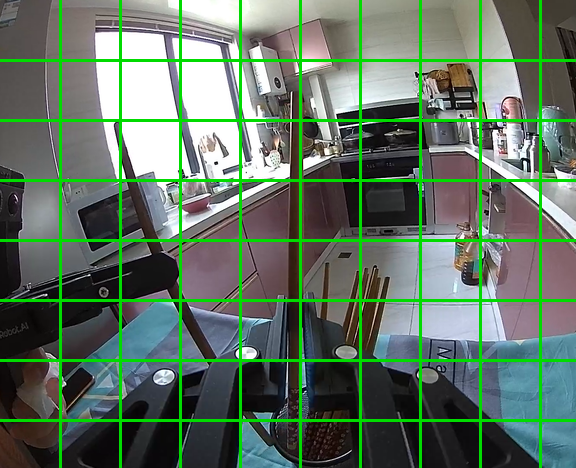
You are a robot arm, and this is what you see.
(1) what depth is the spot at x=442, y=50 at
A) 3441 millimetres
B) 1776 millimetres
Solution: B
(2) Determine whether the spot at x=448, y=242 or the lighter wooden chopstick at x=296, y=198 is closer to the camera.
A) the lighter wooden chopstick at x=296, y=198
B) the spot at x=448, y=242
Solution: A
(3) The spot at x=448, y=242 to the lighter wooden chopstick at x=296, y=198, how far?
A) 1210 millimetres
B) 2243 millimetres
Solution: B
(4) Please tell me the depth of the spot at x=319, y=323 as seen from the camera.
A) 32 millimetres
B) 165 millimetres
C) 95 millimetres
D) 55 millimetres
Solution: C
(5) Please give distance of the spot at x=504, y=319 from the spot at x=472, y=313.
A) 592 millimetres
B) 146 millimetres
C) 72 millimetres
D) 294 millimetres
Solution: D
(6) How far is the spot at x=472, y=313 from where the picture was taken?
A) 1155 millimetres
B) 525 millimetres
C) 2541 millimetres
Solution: A
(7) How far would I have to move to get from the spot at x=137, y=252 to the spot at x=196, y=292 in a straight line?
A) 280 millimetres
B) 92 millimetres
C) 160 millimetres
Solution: A
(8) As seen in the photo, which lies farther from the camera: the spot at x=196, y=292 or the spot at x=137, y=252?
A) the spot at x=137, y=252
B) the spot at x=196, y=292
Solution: B
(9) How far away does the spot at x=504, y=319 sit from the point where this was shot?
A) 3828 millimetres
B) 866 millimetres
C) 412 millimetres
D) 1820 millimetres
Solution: B
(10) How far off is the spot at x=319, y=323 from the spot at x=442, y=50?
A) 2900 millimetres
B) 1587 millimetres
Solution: A
